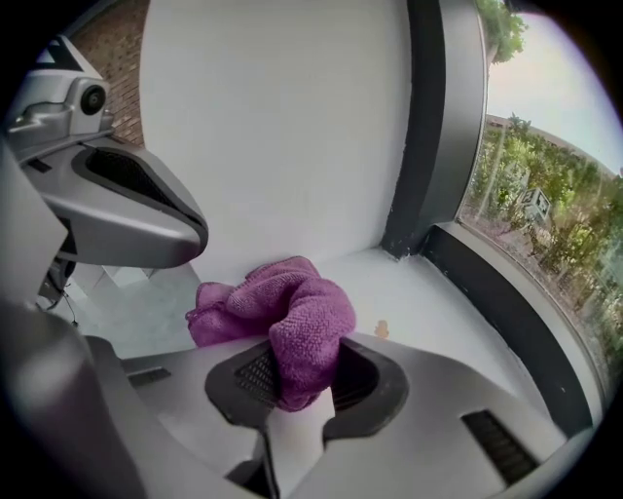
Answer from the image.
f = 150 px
Along the viewing direction, how far away is the surface at (219, 275)?
(1) 15.2 centimeters (2) 9.3 centimeters
(1) 15.2 centimeters
Q: distance between the surface at (298, 151) and the surface at (408, 209)?
(1) 3.8 centimeters (2) 2.0 centimeters (3) 7.2 centimeters (4) 13.7 centimeters
(4) 13.7 centimeters
How far off is the surface at (267, 282) from whoever took this picture?
(1) 65.4 centimeters (2) 11.0 centimeters (3) 19.9 centimeters (4) 36.1 centimeters
(2) 11.0 centimeters
In this picture, how far from the camera is the surface at (297, 327)?
(1) 2.2 centimeters (2) 3.7 centimeters (3) 6.3 centimeters
(3) 6.3 centimeters
How much distance separates the camera from the surface at (298, 151)?
(1) 10.9 centimeters (2) 20.8 centimeters
(1) 10.9 centimeters
Let me know how far beyond the surface at (285, 353) the surface at (408, 209) sits along the viewing direction.
(1) 5.1 centimeters (2) 9.0 centimeters (3) 2.9 centimeters
(2) 9.0 centimeters
So how far away from us is the surface at (293, 133) in this picture?
(1) 18.0 centimeters (2) 9.9 centimeters (3) 32.8 centimeters (4) 59.5 centimeters
(2) 9.9 centimeters
